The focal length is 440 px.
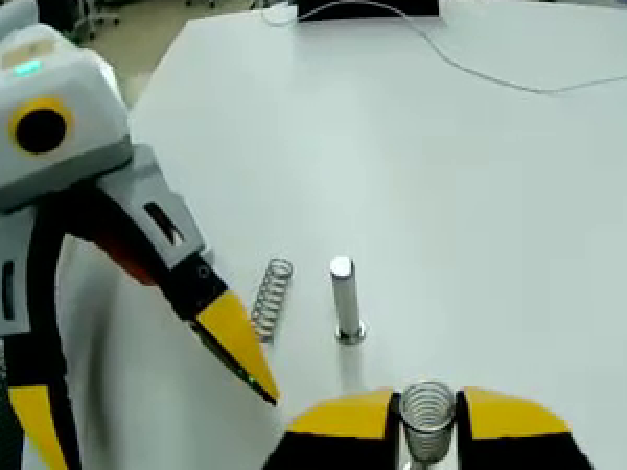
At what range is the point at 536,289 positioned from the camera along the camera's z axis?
245 mm

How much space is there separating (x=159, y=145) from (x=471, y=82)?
0.34 metres

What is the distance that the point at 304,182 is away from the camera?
13.50 inches

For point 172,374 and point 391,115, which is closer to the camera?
point 172,374

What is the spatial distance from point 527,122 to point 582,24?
0.42 metres

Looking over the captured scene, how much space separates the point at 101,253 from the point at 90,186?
0.450 ft

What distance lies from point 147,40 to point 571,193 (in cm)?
339.5

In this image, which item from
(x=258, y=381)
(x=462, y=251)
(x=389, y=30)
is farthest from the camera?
(x=389, y=30)

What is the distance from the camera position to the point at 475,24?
586 mm

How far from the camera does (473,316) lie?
24.0cm

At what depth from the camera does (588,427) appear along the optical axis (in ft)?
0.58

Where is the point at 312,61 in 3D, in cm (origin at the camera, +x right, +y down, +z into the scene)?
(-0.8, -20.9, 51.0)

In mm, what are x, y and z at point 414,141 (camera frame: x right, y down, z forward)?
(87, -82, 371)

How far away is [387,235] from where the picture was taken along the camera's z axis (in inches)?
11.58

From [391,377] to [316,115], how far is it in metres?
0.27

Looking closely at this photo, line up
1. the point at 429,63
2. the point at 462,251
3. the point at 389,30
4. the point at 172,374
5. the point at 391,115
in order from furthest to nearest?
the point at 389,30 > the point at 429,63 > the point at 391,115 > the point at 462,251 > the point at 172,374

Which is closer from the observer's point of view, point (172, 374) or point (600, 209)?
point (172, 374)

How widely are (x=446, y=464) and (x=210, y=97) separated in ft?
1.39

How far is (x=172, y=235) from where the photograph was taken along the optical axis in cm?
19.4

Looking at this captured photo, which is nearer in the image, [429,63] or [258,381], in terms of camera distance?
[258,381]

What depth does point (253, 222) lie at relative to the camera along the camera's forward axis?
12.49 inches

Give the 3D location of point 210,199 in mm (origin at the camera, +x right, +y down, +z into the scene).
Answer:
(-82, -26, 341)

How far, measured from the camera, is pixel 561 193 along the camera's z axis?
304 mm
